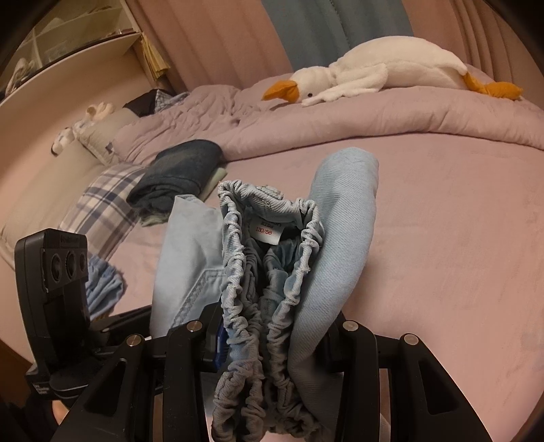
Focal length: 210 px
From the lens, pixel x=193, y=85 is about 109.2 cm away.
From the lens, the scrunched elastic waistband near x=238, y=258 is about 8.3 cm away.
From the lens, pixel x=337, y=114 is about 38.8 cm away.
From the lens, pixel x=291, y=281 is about 8.3 cm away.
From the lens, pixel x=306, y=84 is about 53.9 cm away.
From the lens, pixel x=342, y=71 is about 50.1 cm away.
